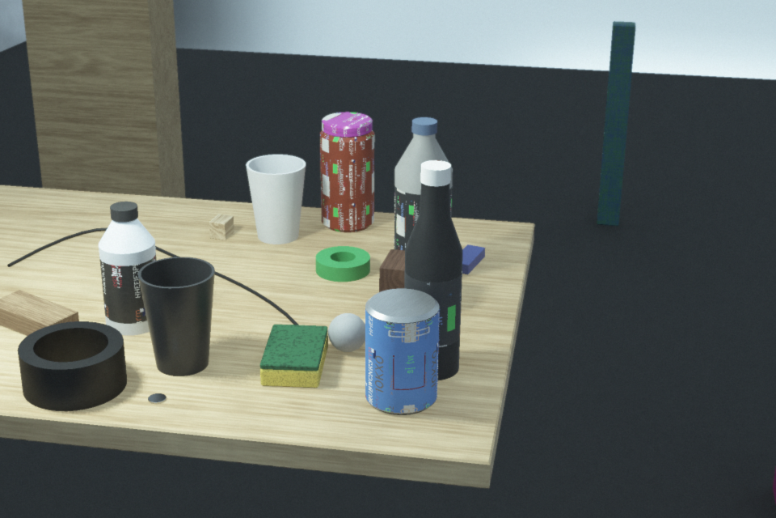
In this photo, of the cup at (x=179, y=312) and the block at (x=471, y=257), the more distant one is the block.
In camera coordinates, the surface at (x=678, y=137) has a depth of 16.2 feet.
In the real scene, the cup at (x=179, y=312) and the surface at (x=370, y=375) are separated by 0.7 feet, point to point.
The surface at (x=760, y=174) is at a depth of 15.0 feet.
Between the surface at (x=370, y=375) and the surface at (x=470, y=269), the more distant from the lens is the surface at (x=470, y=269).
